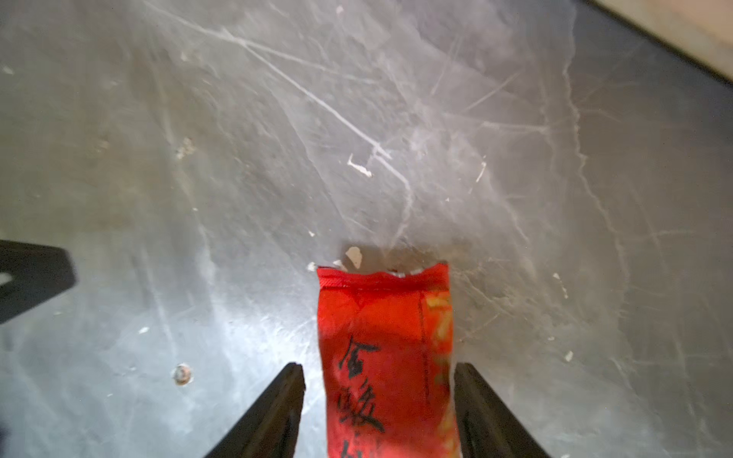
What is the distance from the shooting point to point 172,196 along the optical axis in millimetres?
129

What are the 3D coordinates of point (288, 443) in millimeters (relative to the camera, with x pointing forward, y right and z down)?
(88, -29, 68)

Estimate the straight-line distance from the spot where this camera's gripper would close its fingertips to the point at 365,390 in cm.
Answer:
0.8

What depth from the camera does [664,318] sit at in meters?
0.119

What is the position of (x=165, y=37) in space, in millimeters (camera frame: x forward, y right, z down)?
(128, -104, -89)

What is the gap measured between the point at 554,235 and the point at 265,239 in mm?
138

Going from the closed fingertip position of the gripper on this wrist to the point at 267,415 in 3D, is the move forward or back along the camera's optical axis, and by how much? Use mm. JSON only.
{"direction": "back", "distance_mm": 22}

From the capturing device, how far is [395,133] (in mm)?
123

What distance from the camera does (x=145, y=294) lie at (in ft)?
0.428

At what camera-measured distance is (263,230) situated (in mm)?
127

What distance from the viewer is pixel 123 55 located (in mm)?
129

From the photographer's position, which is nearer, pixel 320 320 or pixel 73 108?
pixel 320 320

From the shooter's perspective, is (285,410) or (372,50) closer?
(285,410)

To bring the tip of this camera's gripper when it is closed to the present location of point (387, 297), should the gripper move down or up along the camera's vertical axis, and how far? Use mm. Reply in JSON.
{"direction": "up", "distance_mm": 25}

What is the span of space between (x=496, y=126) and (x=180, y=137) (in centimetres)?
15.4

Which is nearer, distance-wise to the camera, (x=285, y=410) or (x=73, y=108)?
(x=285, y=410)

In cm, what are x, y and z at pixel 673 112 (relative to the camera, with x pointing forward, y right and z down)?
(11.7, 13.6, -5.0)

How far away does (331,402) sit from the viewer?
100mm

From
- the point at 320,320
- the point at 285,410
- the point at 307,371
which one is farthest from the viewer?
the point at 307,371

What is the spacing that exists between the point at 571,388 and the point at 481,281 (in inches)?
2.48

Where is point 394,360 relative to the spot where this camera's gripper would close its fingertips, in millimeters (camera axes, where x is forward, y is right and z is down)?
(3, 7, -4)

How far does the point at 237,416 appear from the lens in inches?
5.08

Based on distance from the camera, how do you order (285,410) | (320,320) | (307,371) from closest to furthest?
1. (285,410)
2. (320,320)
3. (307,371)

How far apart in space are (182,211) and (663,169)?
229mm

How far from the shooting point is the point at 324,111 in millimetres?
125

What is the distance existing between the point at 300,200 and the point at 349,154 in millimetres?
31
